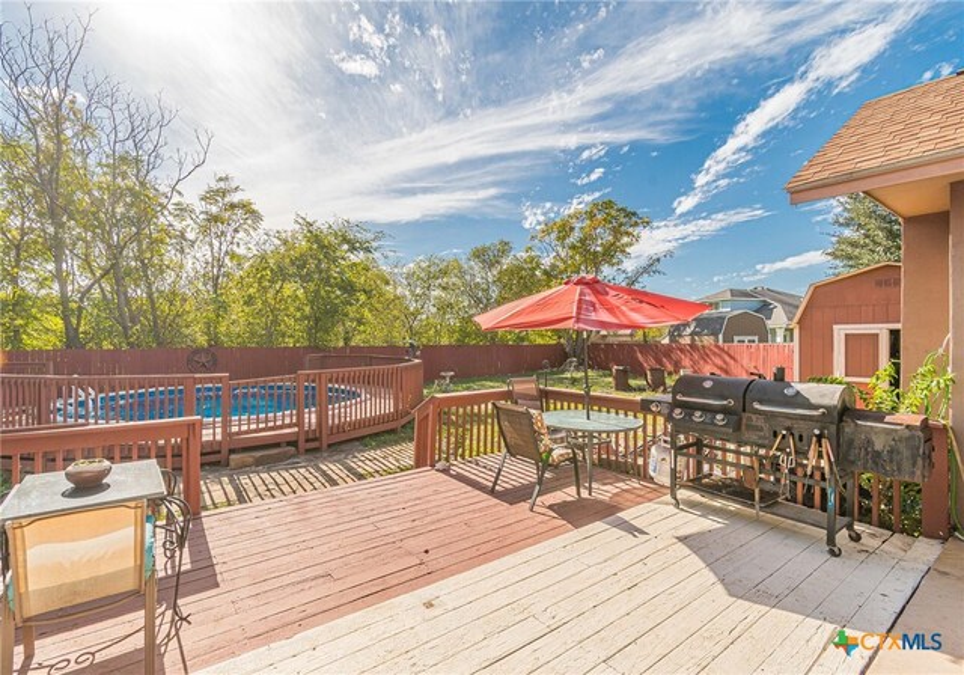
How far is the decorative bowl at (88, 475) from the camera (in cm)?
178.6
